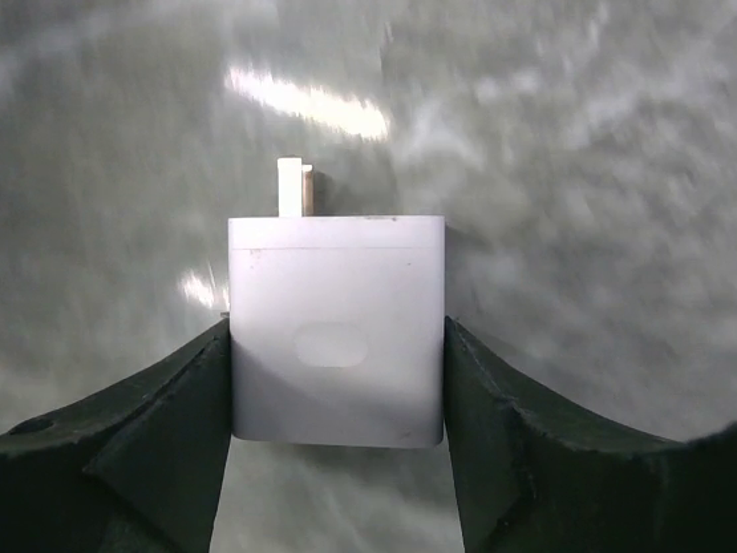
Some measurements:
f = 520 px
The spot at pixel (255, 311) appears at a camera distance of 13 cm.
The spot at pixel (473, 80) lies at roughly 15 cm from the camera.
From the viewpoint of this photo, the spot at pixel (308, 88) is 15 cm away.
